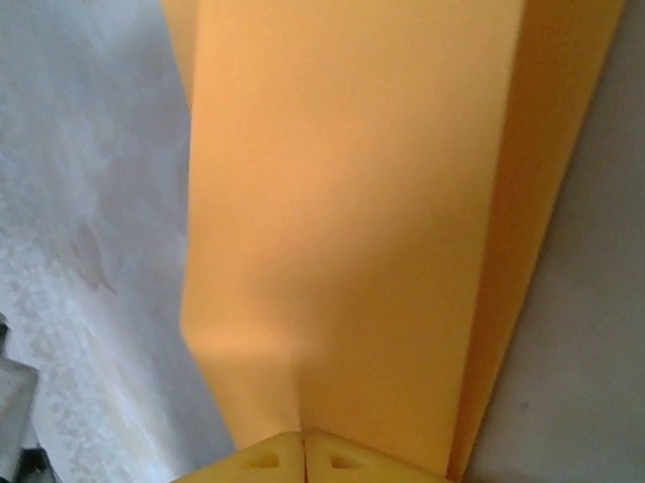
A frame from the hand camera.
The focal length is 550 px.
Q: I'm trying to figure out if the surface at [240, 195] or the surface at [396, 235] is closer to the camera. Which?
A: The surface at [396, 235].
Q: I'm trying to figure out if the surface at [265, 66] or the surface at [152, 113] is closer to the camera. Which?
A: The surface at [265, 66].
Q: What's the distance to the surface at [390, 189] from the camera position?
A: 65 millimetres.
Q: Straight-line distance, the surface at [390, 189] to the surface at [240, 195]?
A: 31 millimetres.
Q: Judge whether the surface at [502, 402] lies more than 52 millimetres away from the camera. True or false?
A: True.
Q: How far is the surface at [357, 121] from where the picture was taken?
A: 67 millimetres.
